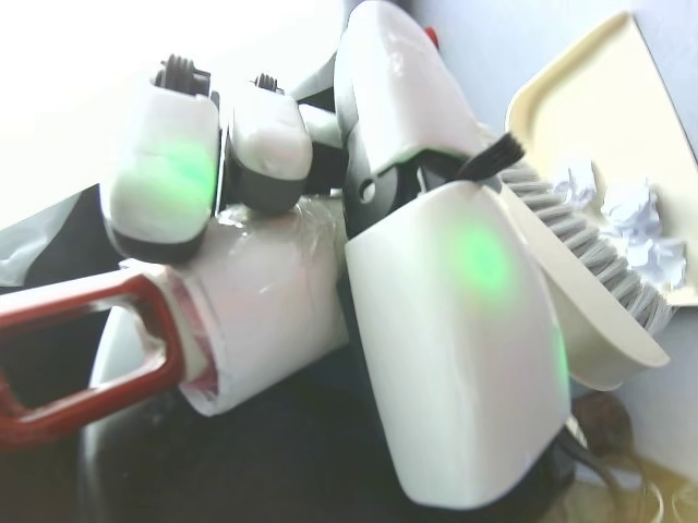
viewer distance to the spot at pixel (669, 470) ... 31.8 centimetres
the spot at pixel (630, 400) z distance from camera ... 33.0 centimetres
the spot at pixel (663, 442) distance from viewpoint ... 31.0 centimetres
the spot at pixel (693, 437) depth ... 27.0 centimetres
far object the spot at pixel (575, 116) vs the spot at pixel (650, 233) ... the spot at pixel (575, 116)
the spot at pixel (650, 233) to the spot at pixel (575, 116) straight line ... 10.1 centimetres
